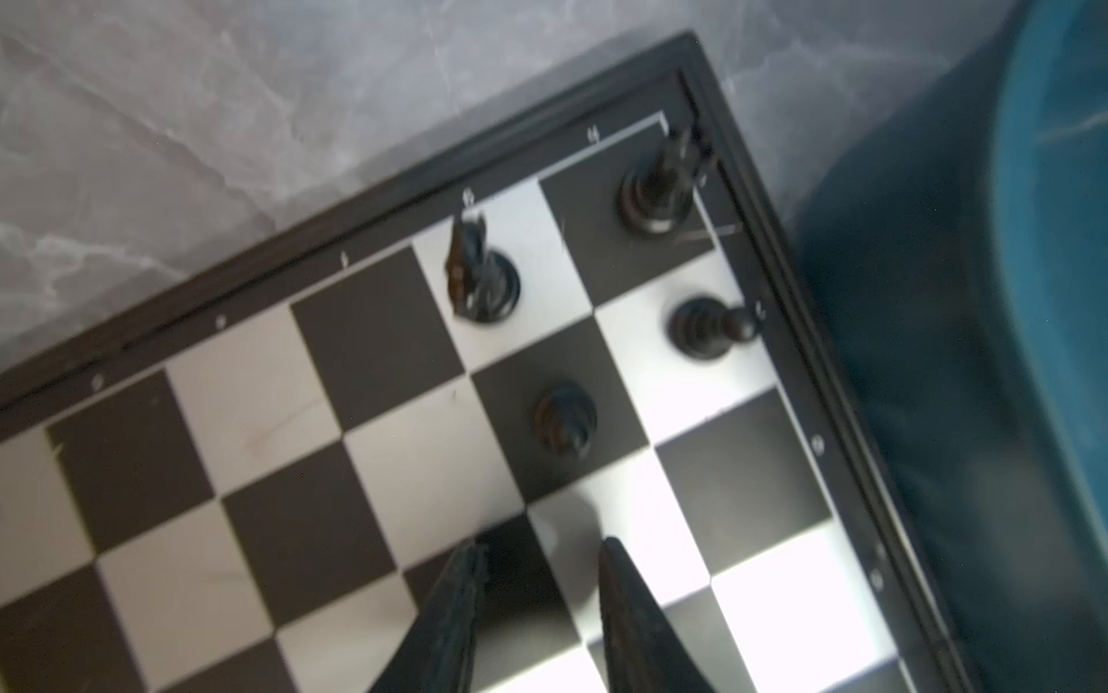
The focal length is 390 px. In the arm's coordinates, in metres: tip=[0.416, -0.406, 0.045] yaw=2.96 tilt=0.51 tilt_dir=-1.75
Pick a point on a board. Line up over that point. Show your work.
Board: pixel (251, 468)
Spot straight below the gripper: (538, 553)
Error right in the image ~ -0.075 m
Error up in the image ~ 0.021 m
Image right, in the arm's axes = (cos(yaw), sin(yaw)) = (cos(2.96), sin(2.96)) = (-0.984, 0.181)
Image up, in the arm's axes = (-sin(yaw), cos(yaw)) = (-0.181, -0.984)
Move = error right * image right + error up * image up = -0.075 * (-0.984, 0.181) + 0.021 * (-0.181, -0.984) = (0.070, -0.034) m
Target = tip + move = (0.416, -0.406) + (0.070, -0.034) = (0.486, -0.440) m
Length of the move = sqrt(0.070**2 + (-0.034)**2) = 0.078 m
Lined up to begin with (within 0.02 m)? 0.078 >= 0.02, so no
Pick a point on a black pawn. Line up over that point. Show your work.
Black pawn: pixel (710, 325)
Spot straight below the gripper: (538, 553)
Error right in the image ~ 0.038 m
Error up in the image ~ 0.053 m
Image right, in the arm's axes = (cos(yaw), sin(yaw)) = (cos(2.96), sin(2.96)) = (-0.984, 0.181)
Image up, in the arm's axes = (-sin(yaw), cos(yaw)) = (-0.181, -0.984)
Move = error right * image right + error up * image up = 0.038 * (-0.984, 0.181) + 0.053 * (-0.181, -0.984) = (-0.047, -0.045) m
Target = tip + move = (0.416, -0.406) + (-0.047, -0.045) = (0.369, -0.451) m
Length of the move = sqrt((-0.047)**2 + (-0.045)**2) = 0.065 m
Lined up to begin with (within 0.02 m)? 0.065 >= 0.02, so no
